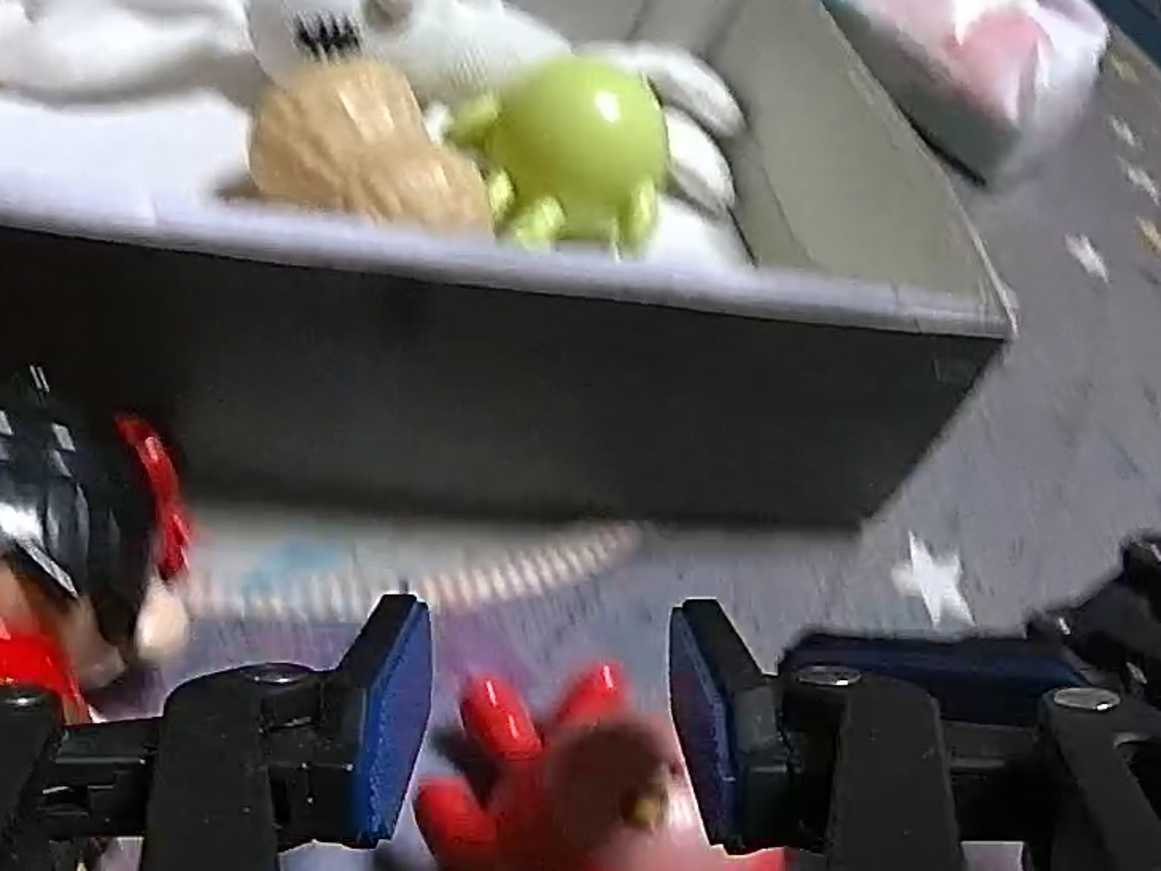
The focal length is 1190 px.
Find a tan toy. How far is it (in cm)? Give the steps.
Location: (357, 147)
Endpoints: (254, 118), (465, 157)
Size in the image = √((465 − 254)² + (157 − 118)²) = 215 px
Physical size ≈ 5.3 cm
Depth = focal length × physical size ÷ size in the image = 1190 × 5.3 ÷ 215 = 29.3 cm
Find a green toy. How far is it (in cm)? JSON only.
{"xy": [579, 147], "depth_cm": 29.9}
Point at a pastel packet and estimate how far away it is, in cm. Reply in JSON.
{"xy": [977, 51], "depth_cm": 45.0}
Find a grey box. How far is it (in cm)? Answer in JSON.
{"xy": [309, 337], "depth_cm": 20.8}
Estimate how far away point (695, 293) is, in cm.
21.8
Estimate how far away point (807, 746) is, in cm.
10.4
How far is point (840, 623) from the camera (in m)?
0.270
